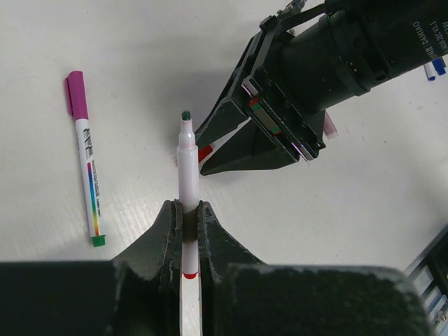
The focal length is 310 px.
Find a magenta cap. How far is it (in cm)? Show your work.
Pixel: (74, 80)
Edge pixels: (73, 71), (79, 119)
Apparent span = √((79 - 73)² + (119 - 71)²) = 48 px
True span ≈ 3.9 cm
Distance = focal length × true span / apparent span = 310 × 3.9 / 48 = 25.2 cm
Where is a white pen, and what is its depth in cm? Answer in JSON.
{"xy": [187, 162], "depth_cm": 12.8}
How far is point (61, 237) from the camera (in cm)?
21.9
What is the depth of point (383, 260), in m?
0.363
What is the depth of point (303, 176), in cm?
33.7
